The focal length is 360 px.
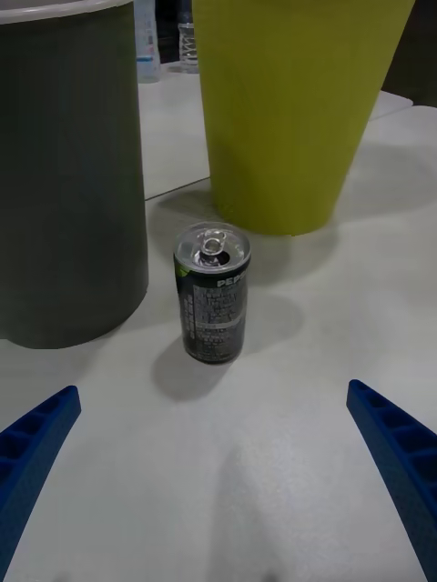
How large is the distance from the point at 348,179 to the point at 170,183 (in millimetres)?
251

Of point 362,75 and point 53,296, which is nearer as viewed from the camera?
point 53,296

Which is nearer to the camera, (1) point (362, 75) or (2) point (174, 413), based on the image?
(2) point (174, 413)

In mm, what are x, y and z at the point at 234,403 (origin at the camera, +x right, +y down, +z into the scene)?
(13, 83, 268)

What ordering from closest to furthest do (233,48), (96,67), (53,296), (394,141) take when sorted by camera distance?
(96,67) → (53,296) → (233,48) → (394,141)

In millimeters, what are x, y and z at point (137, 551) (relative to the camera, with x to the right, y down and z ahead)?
(-45, 149, 203)

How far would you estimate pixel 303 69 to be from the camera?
27.8 centimetres

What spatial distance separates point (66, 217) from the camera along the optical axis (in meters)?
0.225

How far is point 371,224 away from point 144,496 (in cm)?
37.5

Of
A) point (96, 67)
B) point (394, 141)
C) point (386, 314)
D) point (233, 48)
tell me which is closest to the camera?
point (96, 67)

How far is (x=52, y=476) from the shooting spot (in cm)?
23.1

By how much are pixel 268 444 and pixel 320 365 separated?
81 mm

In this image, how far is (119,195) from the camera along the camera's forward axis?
248 millimetres

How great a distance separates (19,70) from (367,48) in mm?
251

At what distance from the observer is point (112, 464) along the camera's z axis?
237mm

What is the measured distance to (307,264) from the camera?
1.241 feet

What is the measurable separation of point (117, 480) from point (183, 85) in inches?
32.90

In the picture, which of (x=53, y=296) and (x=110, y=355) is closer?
(x=53, y=296)

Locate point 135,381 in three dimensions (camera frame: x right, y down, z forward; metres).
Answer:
(-0.065, 0.070, 0.281)

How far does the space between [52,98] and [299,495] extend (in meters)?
0.267

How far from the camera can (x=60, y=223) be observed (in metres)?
0.225

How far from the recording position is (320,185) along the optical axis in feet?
1.216

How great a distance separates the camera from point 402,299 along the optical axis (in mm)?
341
